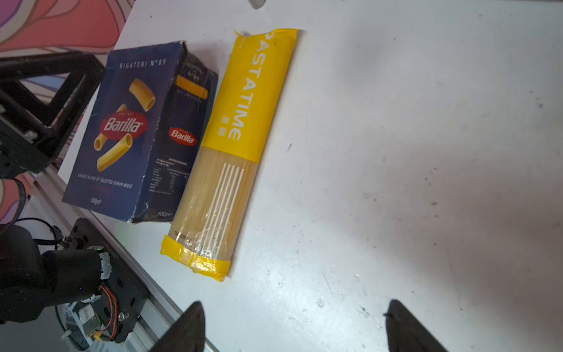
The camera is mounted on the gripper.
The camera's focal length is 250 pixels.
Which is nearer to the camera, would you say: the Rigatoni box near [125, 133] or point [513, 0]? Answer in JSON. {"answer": "point [513, 0]"}
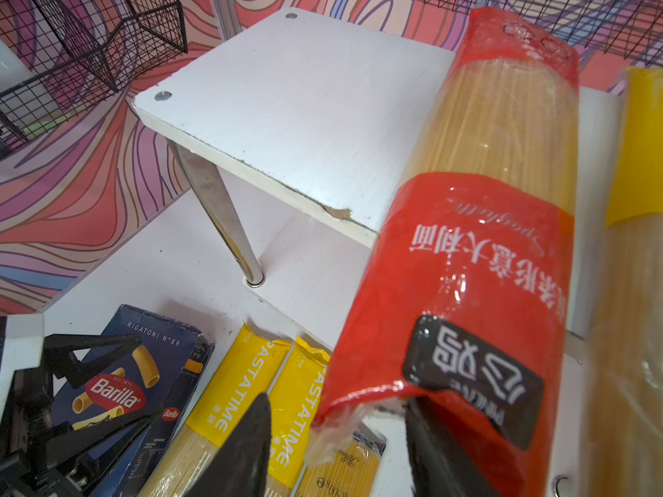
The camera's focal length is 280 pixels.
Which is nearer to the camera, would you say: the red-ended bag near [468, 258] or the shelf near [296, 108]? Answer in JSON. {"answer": "red-ended bag"}
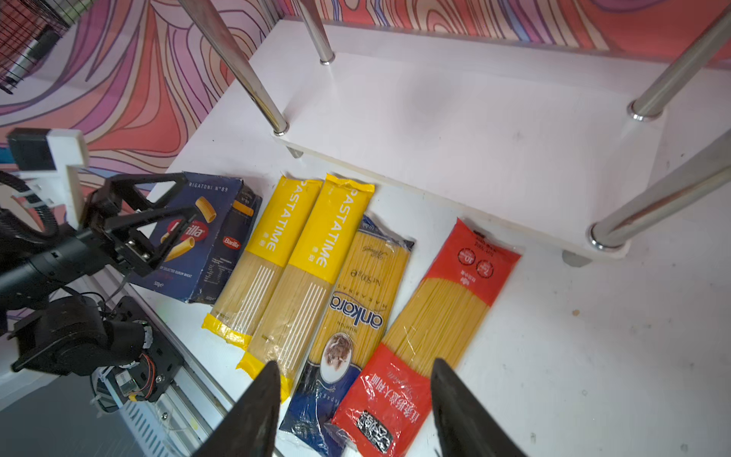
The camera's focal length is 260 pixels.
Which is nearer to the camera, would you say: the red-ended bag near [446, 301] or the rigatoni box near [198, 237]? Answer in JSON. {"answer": "red-ended bag"}
